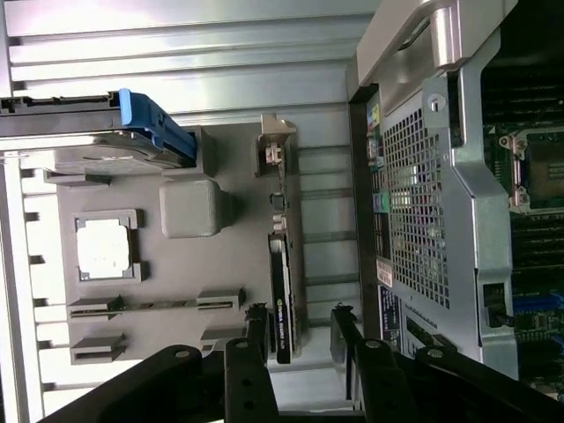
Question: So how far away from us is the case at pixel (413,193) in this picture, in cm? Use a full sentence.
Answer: The range from the camera to the case at pixel (413,193) is 21.7 centimetres.

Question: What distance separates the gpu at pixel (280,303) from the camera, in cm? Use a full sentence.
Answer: The gpu at pixel (280,303) appears at a camera distance of 24.2 centimetres.

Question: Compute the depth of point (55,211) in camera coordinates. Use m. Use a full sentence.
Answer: The depth of point (55,211) is 0.319 metres.

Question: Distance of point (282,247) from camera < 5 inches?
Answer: No

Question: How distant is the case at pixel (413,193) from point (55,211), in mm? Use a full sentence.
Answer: Measured point to point, point (55,211) and the case at pixel (413,193) are 309 millimetres apart.

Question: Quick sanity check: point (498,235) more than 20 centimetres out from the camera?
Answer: No

